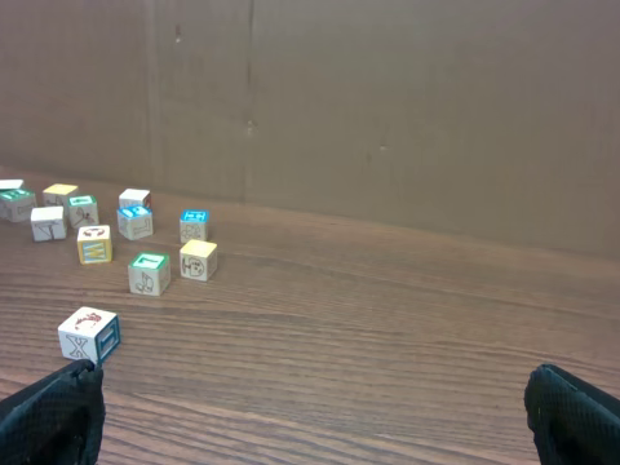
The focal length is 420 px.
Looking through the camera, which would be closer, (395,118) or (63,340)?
(63,340)

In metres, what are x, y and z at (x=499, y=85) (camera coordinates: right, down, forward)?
(0.249, -0.192, 0.537)

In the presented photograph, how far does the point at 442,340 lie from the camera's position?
1.311 ft

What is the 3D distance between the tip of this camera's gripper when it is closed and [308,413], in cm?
23.8

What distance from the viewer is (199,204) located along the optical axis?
2.069ft

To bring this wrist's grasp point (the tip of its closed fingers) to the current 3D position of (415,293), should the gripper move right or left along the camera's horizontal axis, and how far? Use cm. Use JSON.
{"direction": "right", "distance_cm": 11.6}

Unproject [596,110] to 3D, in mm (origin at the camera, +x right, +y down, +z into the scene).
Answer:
(378, -161, 532)

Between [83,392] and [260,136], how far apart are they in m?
0.547

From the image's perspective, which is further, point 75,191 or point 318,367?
point 75,191

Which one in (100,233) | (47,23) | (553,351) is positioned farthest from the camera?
(47,23)

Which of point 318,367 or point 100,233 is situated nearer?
point 318,367

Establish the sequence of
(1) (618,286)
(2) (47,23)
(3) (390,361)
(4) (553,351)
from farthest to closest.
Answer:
(2) (47,23), (1) (618,286), (4) (553,351), (3) (390,361)

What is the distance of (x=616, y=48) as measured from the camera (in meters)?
0.501

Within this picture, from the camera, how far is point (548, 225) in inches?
23.89

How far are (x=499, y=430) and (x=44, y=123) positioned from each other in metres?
0.726

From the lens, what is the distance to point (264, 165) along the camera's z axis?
62.6 cm

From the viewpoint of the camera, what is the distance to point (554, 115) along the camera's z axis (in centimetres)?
54.2

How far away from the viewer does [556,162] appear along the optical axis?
56.7 centimetres

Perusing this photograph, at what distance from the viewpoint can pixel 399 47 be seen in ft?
1.754

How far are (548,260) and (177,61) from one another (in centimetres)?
58.9

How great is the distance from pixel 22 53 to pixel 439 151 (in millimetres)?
617

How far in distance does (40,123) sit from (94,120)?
94 millimetres

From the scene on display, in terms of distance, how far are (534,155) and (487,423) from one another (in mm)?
398

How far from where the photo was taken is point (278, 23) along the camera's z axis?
0.543 m

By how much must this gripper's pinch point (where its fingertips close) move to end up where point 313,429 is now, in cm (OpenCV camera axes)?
(-0.1, 10.6, 20.5)

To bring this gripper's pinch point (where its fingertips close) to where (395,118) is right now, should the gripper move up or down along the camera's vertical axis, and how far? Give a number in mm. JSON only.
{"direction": "up", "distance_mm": 192}

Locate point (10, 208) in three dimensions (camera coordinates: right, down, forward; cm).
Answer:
(-36.0, -2.9, 51.7)
